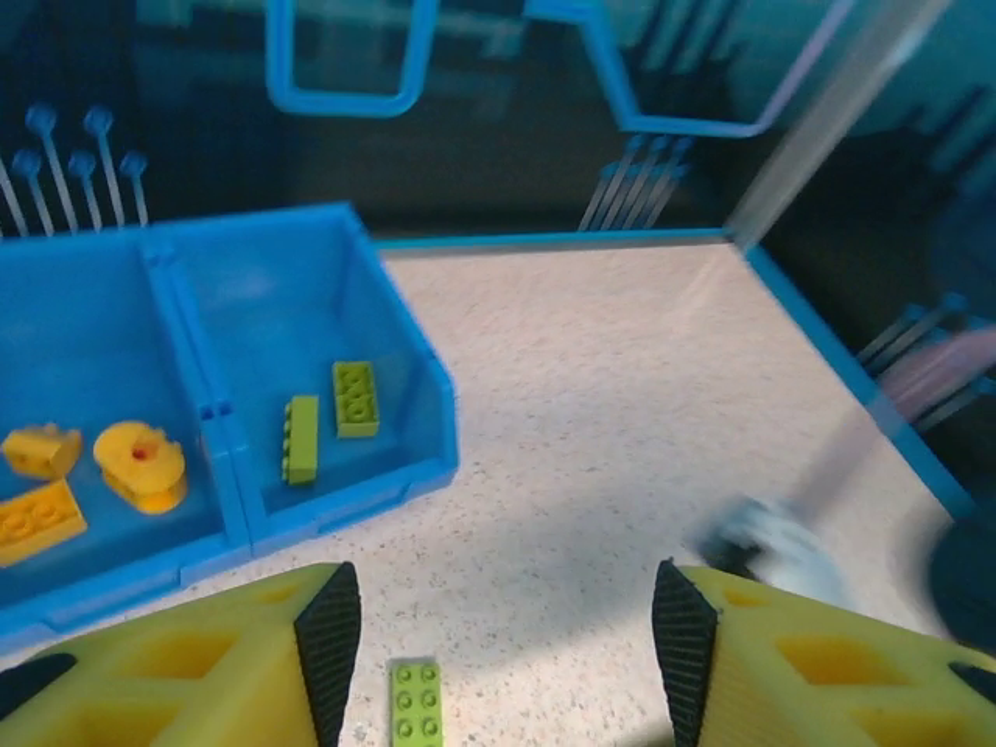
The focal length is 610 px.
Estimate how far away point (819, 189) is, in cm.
81.3
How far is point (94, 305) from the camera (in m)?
0.45
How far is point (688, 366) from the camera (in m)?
0.68
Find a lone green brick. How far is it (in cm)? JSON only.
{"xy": [416, 702], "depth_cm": 39.2}
